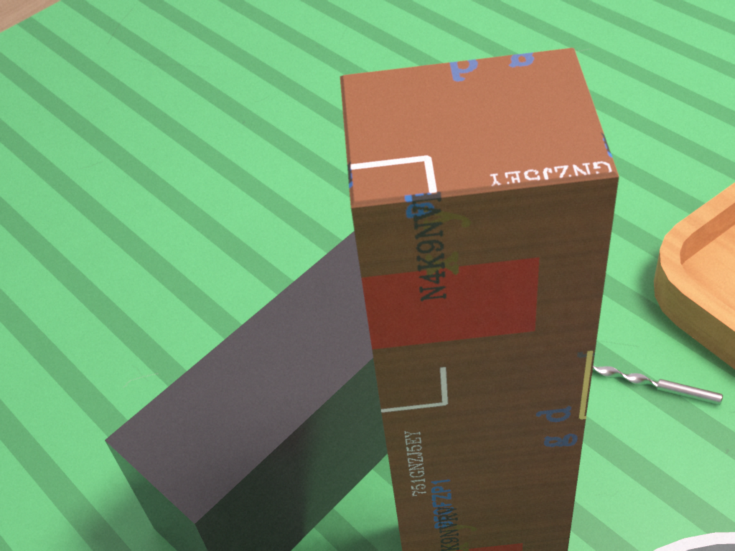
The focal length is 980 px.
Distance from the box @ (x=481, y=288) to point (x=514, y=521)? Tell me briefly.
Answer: Approximately 104 mm.
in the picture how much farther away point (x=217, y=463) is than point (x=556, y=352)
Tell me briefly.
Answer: Roughly 91 mm farther from the camera.
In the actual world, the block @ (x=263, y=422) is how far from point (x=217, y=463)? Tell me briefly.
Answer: Roughly 20 mm.
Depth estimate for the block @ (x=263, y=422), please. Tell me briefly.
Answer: About 316 mm.
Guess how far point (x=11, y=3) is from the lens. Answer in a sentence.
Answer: Point (x=11, y=3) sits about 2367 mm away.
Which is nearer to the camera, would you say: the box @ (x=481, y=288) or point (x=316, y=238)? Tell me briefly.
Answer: The box @ (x=481, y=288), I think.
